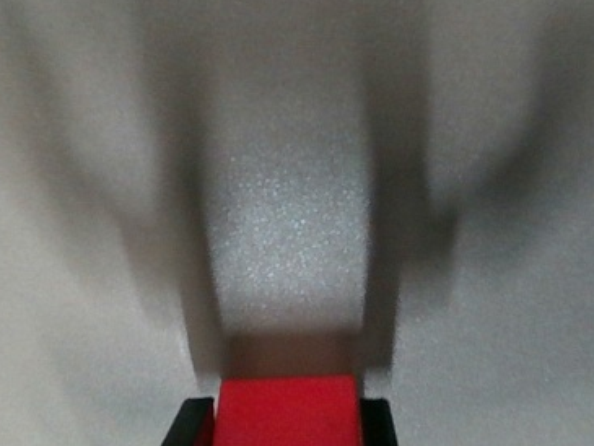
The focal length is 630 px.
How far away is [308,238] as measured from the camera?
14.9cm

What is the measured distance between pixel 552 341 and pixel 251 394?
80mm

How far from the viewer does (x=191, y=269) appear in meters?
0.154

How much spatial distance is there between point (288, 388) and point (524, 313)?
0.207 feet

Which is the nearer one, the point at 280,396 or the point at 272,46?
the point at 272,46

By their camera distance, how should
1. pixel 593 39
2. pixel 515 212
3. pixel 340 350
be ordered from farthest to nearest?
1. pixel 340 350
2. pixel 515 212
3. pixel 593 39

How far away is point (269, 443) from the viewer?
0.145 meters

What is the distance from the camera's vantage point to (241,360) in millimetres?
169

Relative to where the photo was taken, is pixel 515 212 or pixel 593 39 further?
pixel 515 212

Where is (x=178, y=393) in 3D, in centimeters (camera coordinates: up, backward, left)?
(-4.7, -17.7, 3.3)

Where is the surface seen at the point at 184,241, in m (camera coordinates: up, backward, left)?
(-0.004, -0.150, 0.026)

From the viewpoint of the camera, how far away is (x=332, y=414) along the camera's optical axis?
0.502ft

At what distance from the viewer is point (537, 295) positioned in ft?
0.512

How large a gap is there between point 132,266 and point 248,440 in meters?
0.049

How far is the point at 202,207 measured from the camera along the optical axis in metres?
0.145

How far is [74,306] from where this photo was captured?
0.533 feet

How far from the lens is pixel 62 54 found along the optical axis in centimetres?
12.7

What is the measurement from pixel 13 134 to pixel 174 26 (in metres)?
0.044

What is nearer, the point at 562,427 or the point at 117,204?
the point at 117,204

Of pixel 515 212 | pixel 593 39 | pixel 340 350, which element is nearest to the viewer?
pixel 593 39

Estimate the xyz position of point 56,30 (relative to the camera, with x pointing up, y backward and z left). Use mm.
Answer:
(38, -124, 47)

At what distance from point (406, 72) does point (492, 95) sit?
0.062 feet

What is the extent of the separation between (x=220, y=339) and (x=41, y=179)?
5.9 centimetres
